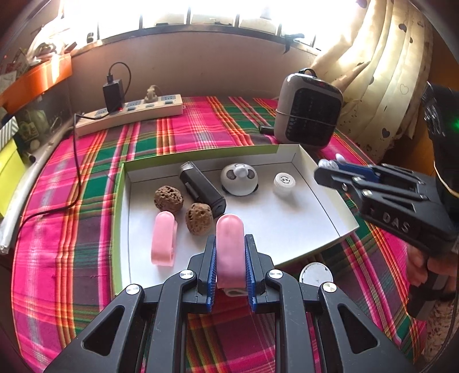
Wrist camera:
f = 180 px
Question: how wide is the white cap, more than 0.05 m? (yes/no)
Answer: No

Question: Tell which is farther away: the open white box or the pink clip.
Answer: The open white box

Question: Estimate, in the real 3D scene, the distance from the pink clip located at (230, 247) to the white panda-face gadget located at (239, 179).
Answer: 0.11 m

